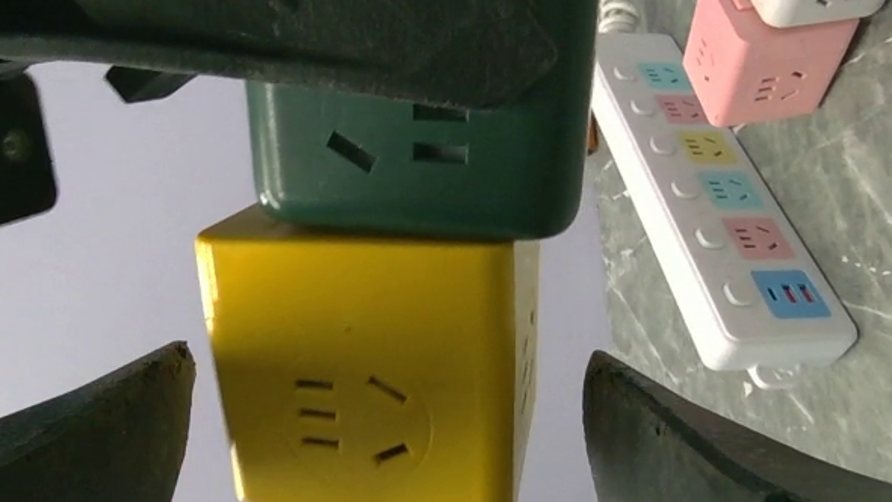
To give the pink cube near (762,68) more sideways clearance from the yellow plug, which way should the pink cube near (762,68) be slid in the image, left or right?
right
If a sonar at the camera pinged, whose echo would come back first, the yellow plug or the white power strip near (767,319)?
the yellow plug
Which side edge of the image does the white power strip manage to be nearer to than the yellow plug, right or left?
right
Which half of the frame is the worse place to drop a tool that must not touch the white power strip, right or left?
right
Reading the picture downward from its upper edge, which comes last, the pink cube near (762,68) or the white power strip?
the white power strip
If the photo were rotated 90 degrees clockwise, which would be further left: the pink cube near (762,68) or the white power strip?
the white power strip
